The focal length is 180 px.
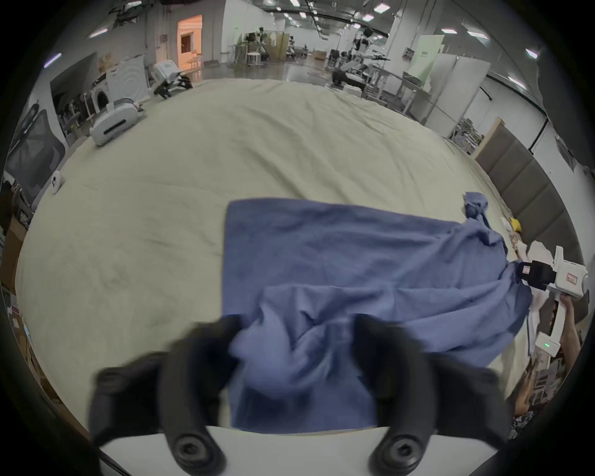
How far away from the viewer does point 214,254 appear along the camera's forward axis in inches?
6.15

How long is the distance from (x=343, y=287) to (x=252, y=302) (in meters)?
0.082

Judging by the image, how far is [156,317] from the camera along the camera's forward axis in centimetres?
11.6

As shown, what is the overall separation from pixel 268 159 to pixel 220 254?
157mm

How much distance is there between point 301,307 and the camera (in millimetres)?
133

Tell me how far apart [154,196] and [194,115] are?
0.277 m

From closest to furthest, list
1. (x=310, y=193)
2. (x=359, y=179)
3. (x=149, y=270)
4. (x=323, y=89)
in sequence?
1. (x=149, y=270)
2. (x=310, y=193)
3. (x=359, y=179)
4. (x=323, y=89)

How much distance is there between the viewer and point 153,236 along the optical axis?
0.153 meters

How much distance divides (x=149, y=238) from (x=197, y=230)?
6.3cm

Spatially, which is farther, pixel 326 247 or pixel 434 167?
pixel 434 167

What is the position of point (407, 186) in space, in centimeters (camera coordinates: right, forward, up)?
(20.1, 27.3, 9.5)

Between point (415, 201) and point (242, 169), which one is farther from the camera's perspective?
point (415, 201)

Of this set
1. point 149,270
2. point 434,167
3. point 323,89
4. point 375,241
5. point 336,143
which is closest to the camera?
point 149,270

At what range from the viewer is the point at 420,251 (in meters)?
0.189

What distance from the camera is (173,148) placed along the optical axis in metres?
0.231

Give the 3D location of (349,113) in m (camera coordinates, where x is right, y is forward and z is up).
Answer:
(0.151, 0.419, 0.369)

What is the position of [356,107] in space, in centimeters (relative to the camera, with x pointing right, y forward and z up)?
(20.5, 48.1, 46.0)

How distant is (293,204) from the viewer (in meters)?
0.194

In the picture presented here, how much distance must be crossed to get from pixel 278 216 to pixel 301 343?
0.410ft

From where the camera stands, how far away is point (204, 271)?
147 mm

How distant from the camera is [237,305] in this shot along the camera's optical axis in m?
0.136

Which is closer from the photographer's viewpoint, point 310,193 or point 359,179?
point 310,193

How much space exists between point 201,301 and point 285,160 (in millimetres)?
211
